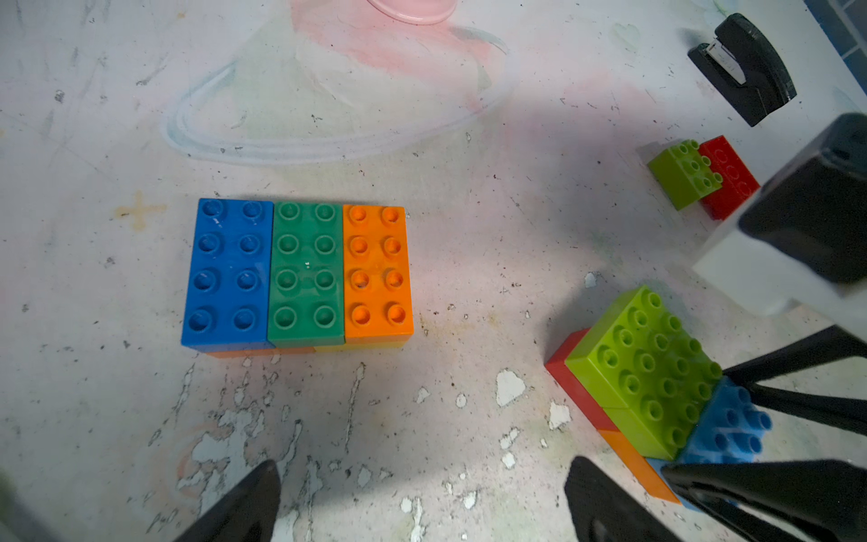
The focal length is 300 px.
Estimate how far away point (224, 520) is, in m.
0.069
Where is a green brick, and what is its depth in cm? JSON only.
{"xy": [305, 276], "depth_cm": 13.9}
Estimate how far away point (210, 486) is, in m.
0.141
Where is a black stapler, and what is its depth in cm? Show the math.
Position in the image: (745, 66)
Edges: (714, 33), (780, 107)
Span in pixels = √((780 − 714)² + (107 − 33)²) = 99 px
Real span ≈ 9.6 cm
Depth = focal length × real span / span in pixels = 300 × 9.6 / 99 = 29.1 cm
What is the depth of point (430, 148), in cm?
22.3
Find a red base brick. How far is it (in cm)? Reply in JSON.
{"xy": [570, 376], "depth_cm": 17.4}
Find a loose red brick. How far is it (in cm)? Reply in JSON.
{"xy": [729, 179], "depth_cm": 25.4}
